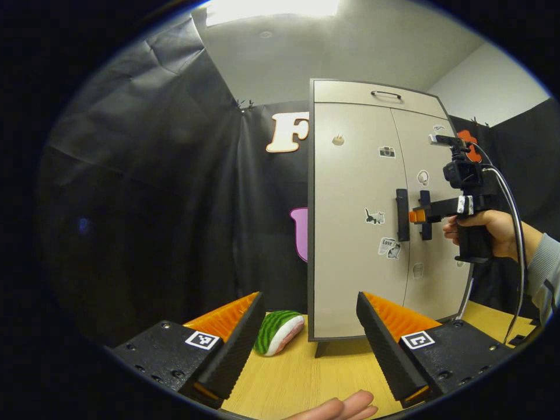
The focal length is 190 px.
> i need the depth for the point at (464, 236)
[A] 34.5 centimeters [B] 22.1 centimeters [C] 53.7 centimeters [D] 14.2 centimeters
B
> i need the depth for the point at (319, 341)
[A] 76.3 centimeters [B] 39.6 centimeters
B
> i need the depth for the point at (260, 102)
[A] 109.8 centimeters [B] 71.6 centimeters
A
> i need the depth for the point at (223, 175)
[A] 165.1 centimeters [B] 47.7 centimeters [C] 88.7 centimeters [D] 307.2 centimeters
C
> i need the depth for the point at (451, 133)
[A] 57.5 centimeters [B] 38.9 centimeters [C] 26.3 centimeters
B
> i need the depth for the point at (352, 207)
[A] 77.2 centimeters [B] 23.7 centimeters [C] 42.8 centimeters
C
